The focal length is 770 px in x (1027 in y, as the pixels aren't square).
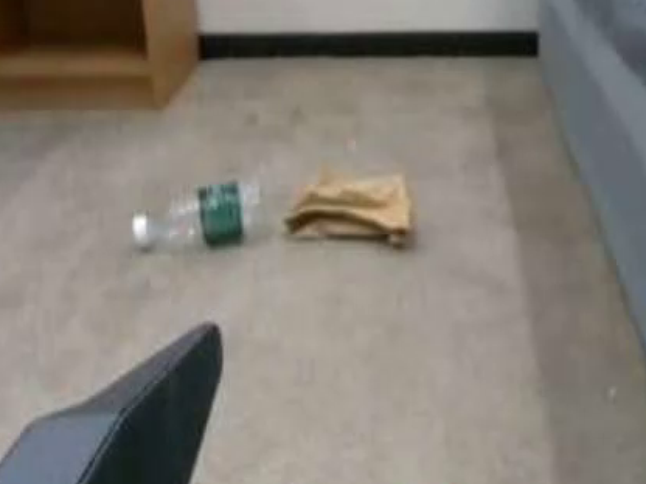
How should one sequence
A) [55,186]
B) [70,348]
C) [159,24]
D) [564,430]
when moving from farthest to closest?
[159,24] → [55,186] → [70,348] → [564,430]

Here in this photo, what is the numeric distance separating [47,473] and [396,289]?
920mm

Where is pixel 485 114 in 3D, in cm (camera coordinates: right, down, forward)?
(32.8, -19.4, 150.5)

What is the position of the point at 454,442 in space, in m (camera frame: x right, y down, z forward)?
(0.133, 0.151, 0.755)

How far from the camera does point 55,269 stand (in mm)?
1123

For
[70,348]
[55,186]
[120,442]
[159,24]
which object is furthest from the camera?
[159,24]

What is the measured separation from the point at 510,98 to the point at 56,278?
0.93 meters

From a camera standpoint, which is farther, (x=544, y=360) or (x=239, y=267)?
(x=239, y=267)

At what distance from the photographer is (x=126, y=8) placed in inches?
71.94

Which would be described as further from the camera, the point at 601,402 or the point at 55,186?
the point at 55,186

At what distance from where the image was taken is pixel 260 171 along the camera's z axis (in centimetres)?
135.0

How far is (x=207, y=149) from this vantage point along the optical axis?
144.4cm

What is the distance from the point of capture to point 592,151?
3.321 ft

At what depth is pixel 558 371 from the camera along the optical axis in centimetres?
82.7

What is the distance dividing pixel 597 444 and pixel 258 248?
550 millimetres

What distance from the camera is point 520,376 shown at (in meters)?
0.83

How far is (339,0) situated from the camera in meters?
1.85

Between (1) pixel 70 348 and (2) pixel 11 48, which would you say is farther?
(2) pixel 11 48

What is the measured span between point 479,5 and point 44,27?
100.0 cm

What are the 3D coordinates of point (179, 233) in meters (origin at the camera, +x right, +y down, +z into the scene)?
(-0.195, -0.009, 1.140)

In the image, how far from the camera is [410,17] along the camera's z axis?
1.84m

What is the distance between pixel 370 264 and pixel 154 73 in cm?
74.9

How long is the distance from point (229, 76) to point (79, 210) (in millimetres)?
612
